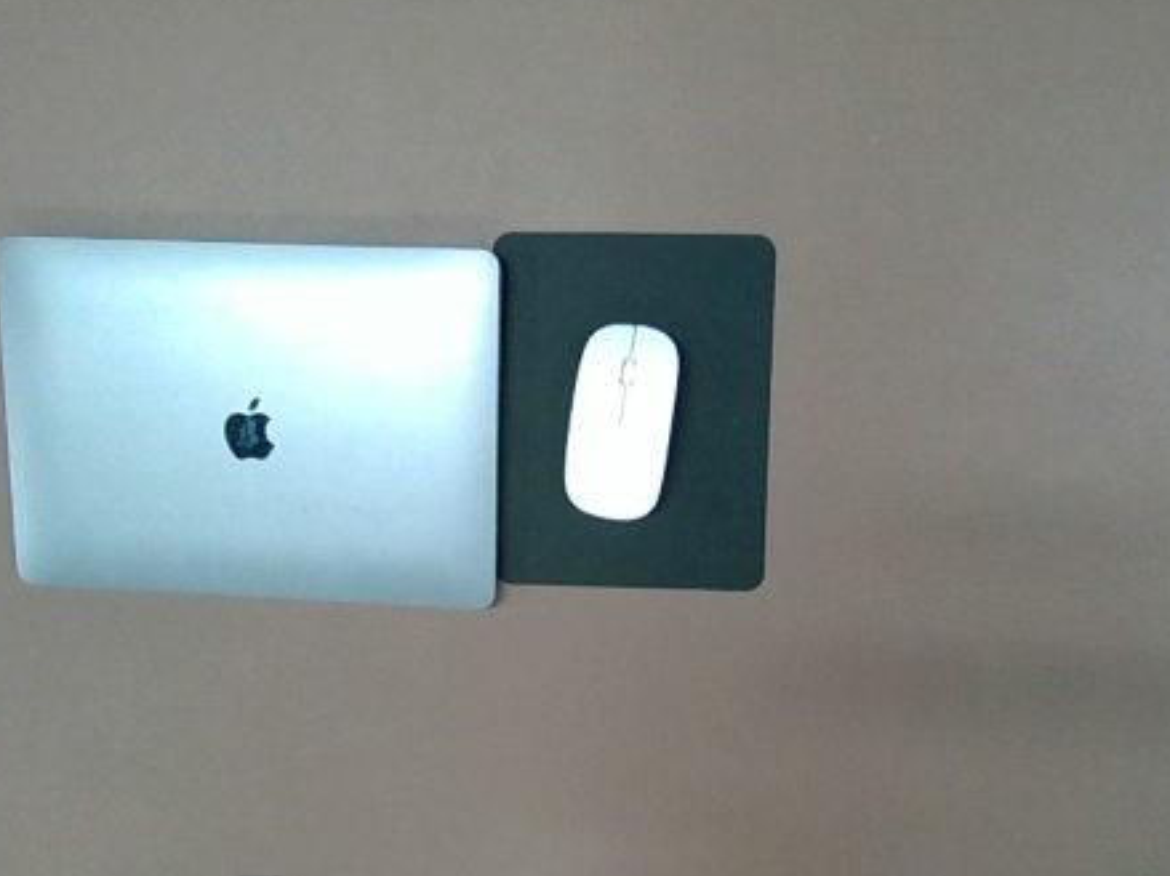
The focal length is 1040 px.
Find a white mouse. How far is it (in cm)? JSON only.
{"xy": [627, 374], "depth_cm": 59.2}
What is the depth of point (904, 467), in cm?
60.7
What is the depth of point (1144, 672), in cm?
62.0
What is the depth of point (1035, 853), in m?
0.64
